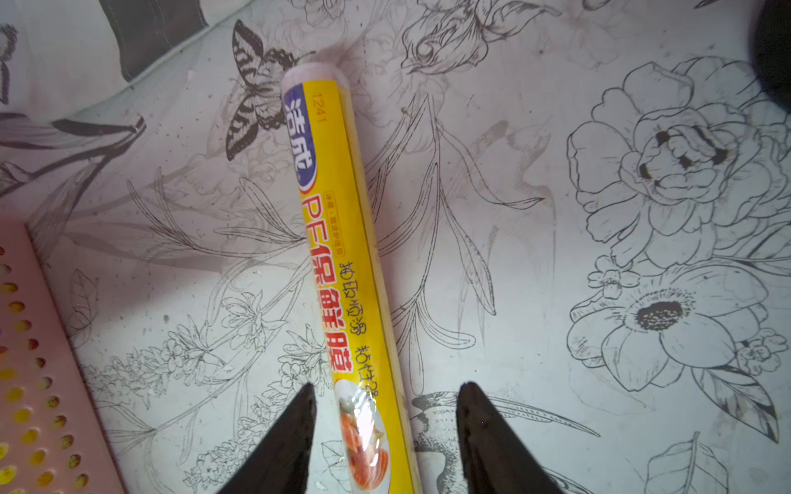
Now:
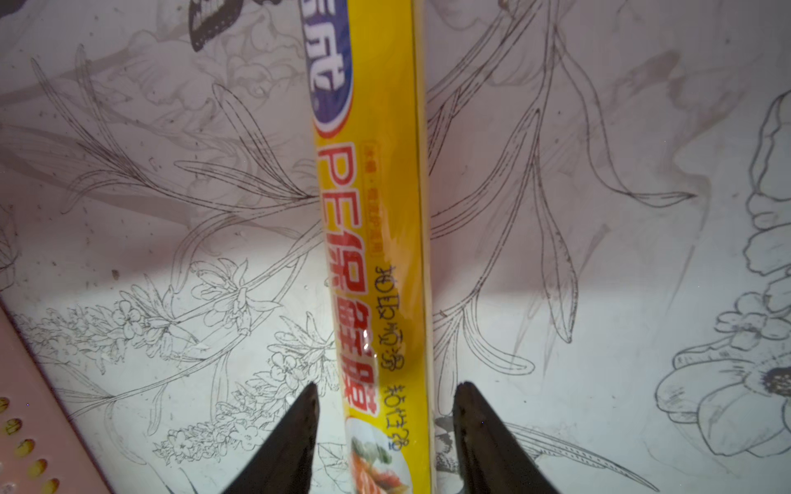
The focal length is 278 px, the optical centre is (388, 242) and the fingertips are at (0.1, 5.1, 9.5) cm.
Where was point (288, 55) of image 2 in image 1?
[285, 155]
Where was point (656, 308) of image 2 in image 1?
[545, 278]
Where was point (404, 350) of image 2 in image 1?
[364, 317]
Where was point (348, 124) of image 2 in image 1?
[316, 184]
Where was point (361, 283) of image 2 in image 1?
[332, 275]
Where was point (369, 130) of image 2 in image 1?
[328, 185]
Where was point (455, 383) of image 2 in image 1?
[421, 364]
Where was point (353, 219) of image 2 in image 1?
[323, 236]
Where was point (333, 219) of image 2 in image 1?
[312, 239]
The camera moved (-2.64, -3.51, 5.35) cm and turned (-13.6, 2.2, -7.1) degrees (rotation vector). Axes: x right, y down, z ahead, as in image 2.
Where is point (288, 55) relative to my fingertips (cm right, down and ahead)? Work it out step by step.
In image 1: (285, 155)
Lens distortion: small
With the camera's turn undone = (285, 155) rotated by (13.6, -2.2, 7.1) degrees = (277, 58)
Parallax in x = 277 − 288 = -11 px
Pixels from centre = 277 − 388 = -111 px
Depth = (focal length × move right − pixels from centre × move ahead) / parallax = (278 × (-2.64) − (-111) × 5.35) / (-11) = (-733.92 − (-593.85)) / (-11) = -140.07 / (-11) = 12.7 cm
Right of the camera ≈ -4.6 cm
Down from the camera ≈ -8.0 cm
From the fingertips = (right, down, depth) − fingertips = (-4.6, -8.0, 12.7) − (0.1, 5.1, 9.5) = (-4.7, -13.1, 3.2) cm
Between the fingers? no
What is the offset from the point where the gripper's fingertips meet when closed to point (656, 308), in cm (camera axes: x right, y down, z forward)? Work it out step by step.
In image 1: (545, 278)
Lens distortion: small
With the camera's turn undone = (545, 278) rotated by (13.6, -2.2, 7.1) degrees = (528, 230)
Parallax in x = 528 − 656 = -128 px
Pixels from centre = 528 − 388 = 140 px
Depth = (focal length × move right − pixels from centre × move ahead) / parallax = (278 × (-2.64) − 140 × 5.35) / (-128) = (-733.92 − 749) / (-128) = -1482.92 / (-128) = 11.6 cm
Right of the camera ≈ 11.2 cm
Down from the camera ≈ 2.6 cm
From the fingertips = (right, down, depth) − fingertips = (11.2, 2.6, 11.6) − (0.1, 5.1, 9.5) = (11.1, -2.5, 2.1) cm
Between the fingers? no
